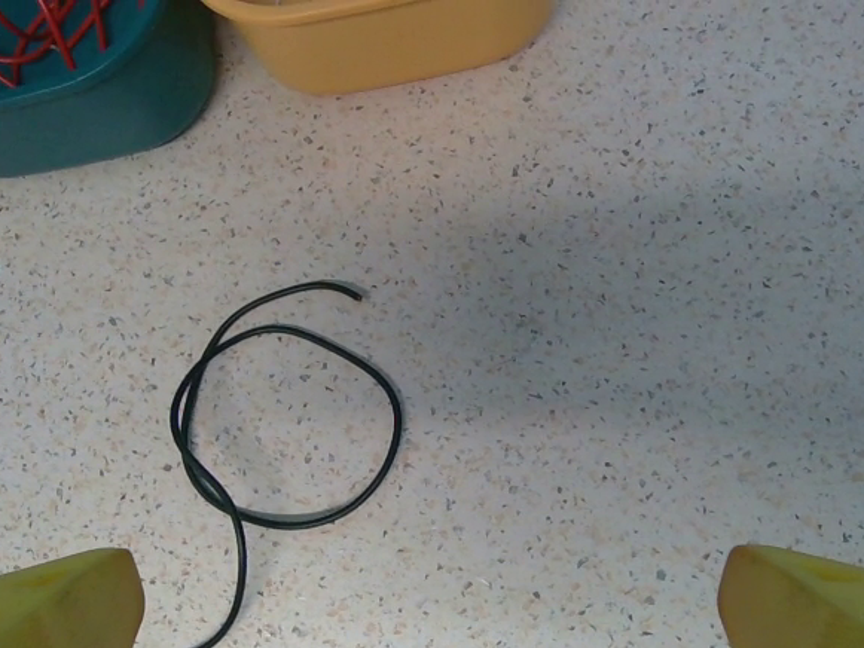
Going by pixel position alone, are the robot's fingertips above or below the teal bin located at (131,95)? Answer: below
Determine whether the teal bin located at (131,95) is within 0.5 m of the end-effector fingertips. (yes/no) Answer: yes
